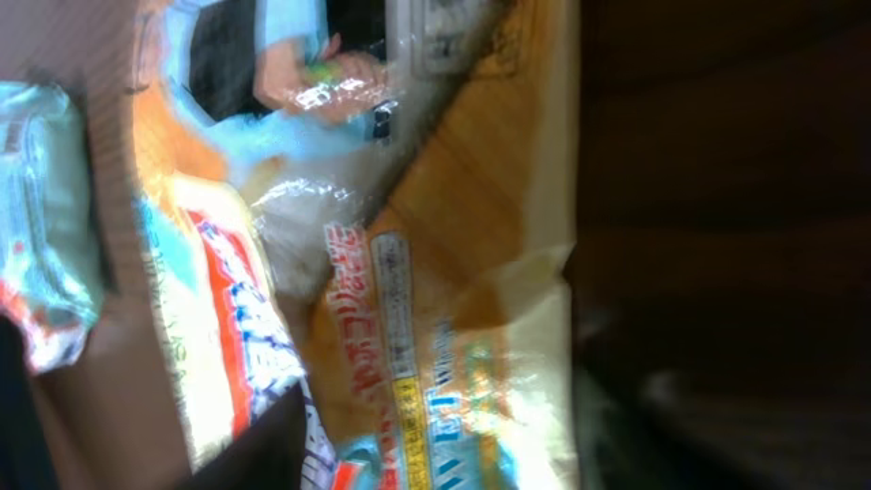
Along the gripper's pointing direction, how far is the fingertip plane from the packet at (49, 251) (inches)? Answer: 5.1 in along the approach axis.
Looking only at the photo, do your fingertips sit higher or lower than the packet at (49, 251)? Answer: In the photo, the fingertips appear lower than the packet at (49, 251).
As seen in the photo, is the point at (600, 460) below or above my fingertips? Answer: In the photo, the point at (600, 460) is below the fingertips.
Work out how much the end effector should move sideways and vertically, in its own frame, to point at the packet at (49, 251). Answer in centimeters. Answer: It's 19.6 cm to the left and 2.5 cm down.
